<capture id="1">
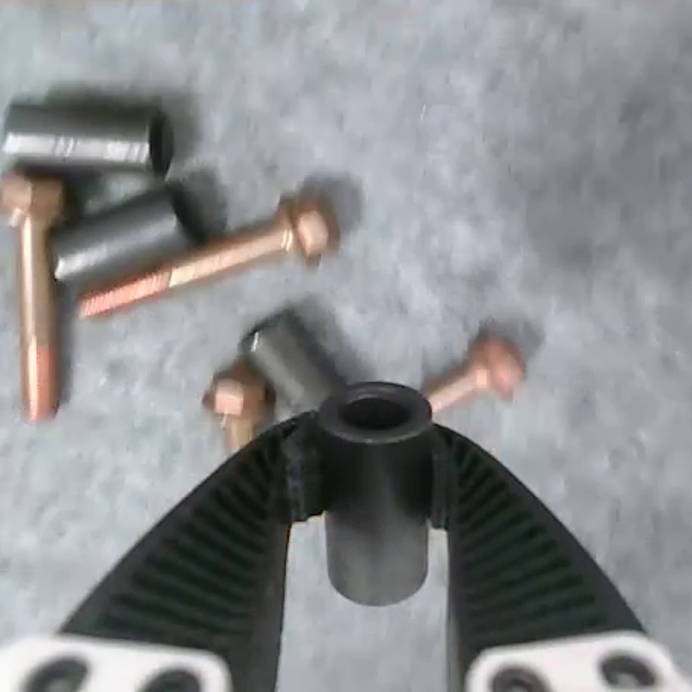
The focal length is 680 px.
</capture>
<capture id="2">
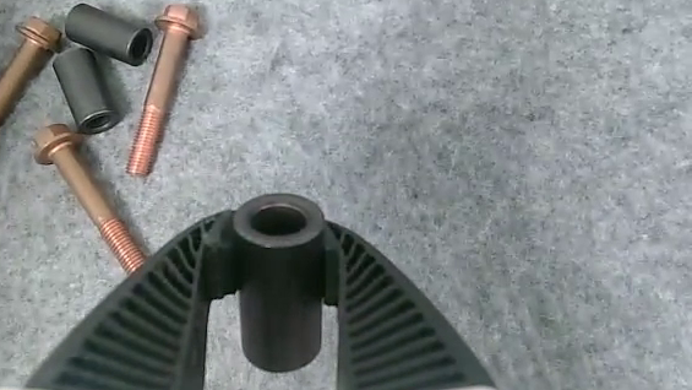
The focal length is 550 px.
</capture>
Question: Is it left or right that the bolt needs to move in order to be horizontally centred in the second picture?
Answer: right

